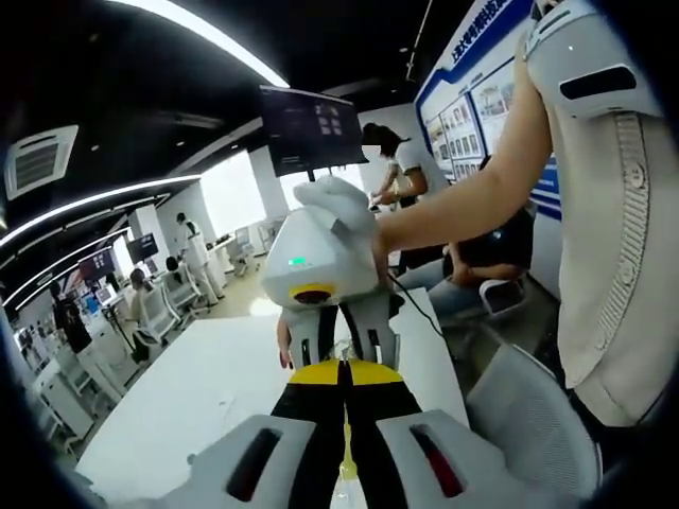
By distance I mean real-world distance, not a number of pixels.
How far is point (487,395) from point (321,119)?
1039 millimeters.
Give the depth of point (487,395) relative to the camera.
279 millimeters.
What's the distance to point (176,208) from the camera position?
4942 millimeters.
So how far away from us is point (321,119) in this picture?
819 millimeters.
